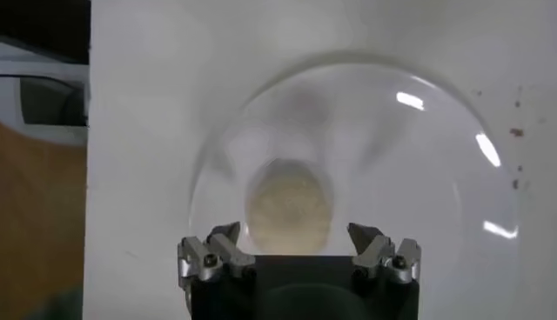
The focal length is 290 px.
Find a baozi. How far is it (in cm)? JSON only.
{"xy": [289, 206], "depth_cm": 28.2}
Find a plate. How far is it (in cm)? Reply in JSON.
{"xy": [418, 174], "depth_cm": 29.1}
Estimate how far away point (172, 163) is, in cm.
28.4
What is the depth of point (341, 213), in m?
0.288
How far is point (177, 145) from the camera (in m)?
0.284
